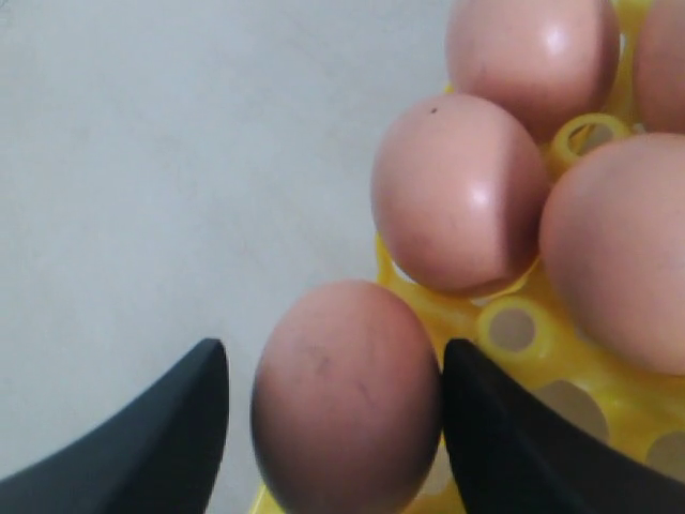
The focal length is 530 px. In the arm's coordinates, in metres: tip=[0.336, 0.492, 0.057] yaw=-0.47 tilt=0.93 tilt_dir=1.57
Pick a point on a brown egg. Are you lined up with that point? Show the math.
Brown egg: at (348, 422)
Spot straight below the gripper: (338, 376)
Offset right in the image ≈ 0.012 m
Offset up in the image ≈ -0.012 m
Image right, in the arm's axes = (cos(yaw), sin(yaw)) = (cos(-0.47), sin(-0.47)) = (0.892, -0.453)
Image up, in the arm's axes = (-sin(yaw), cos(yaw)) = (0.453, 0.892)
Move = offset right * image right + offset up * image up = 0.012 * (0.892, -0.453) + (-0.012) * (0.453, 0.892) = (0.005, -0.016) m
New position = tip + move = (0.336, 0.492) + (0.005, -0.016) = (0.341, 0.476) m
Distance to move = sqrt(0.005^2 + (-0.016)^2) = 0.017 m
Lined up (within 0.02 m)? 0.017 < 0.02, so yes
